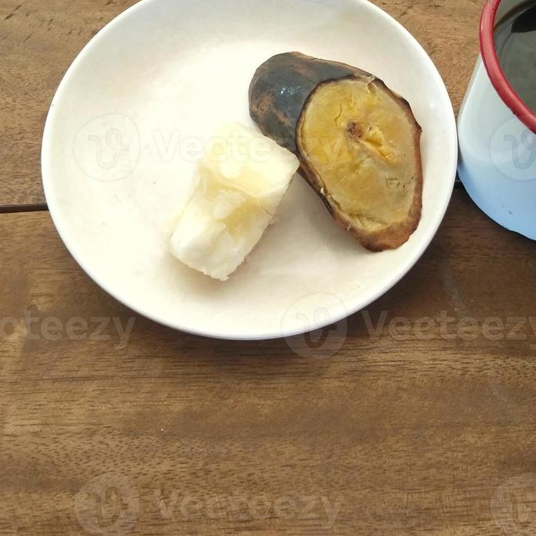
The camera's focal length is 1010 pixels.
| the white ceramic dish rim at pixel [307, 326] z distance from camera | 33.5 cm |
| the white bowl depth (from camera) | 38.0 cm |
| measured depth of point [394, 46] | 38.1 cm |
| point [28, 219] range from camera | 38.2 cm |
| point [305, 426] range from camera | 35.1 cm |
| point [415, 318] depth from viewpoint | 36.4 cm |
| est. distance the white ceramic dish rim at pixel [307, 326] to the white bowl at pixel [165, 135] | 9.5 cm |
